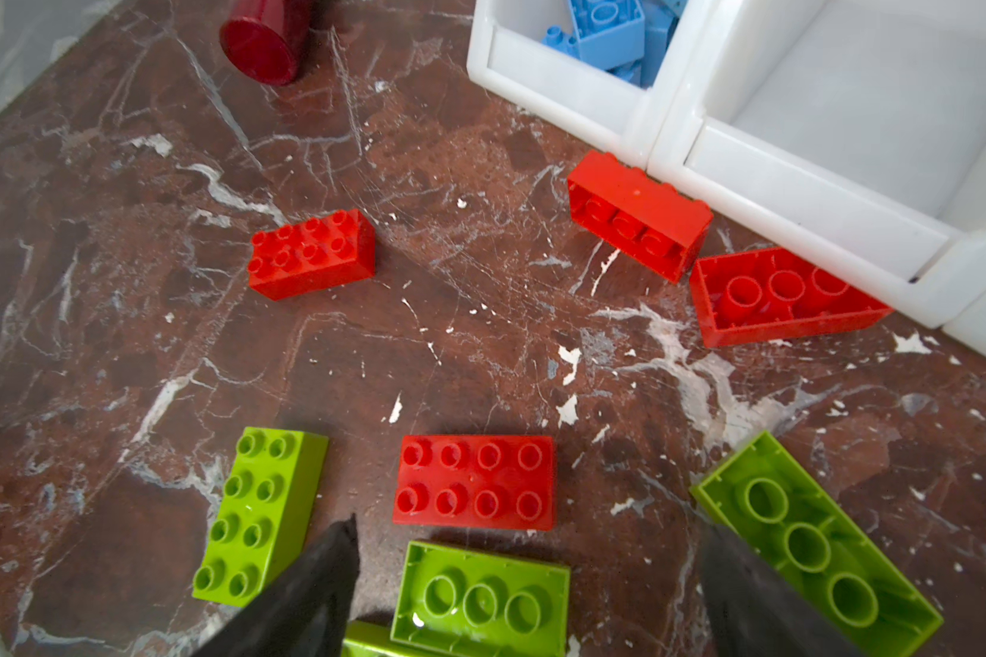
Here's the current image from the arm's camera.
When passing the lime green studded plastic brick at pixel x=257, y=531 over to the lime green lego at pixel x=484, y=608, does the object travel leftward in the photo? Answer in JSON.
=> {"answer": "no"}
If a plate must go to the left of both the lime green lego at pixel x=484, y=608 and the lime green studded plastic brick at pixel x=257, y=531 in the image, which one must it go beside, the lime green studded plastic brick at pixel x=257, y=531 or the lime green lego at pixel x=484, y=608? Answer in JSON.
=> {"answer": "the lime green studded plastic brick"}
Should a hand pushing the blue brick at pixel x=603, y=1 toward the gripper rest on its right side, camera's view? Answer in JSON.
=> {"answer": "yes"}
